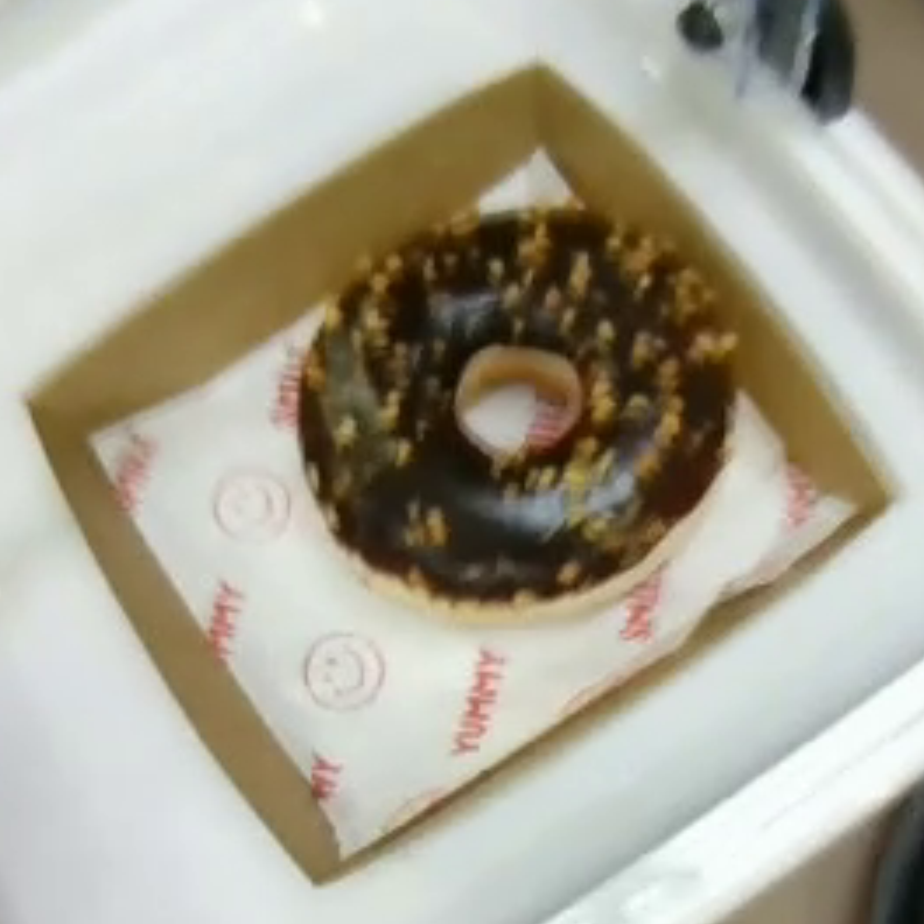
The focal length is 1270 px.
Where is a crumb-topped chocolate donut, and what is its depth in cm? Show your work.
Pixel: (575, 306)
Edge pixels: (299, 409), (733, 409)
Apparent span = 733 − 299 = 434 px
Real span ≈ 9.0 cm
Depth = focal length × real span / apparent span = 1270 × 9.0 / 434 = 26.3 cm
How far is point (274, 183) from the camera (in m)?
0.308
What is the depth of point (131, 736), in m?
0.291
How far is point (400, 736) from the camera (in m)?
0.278
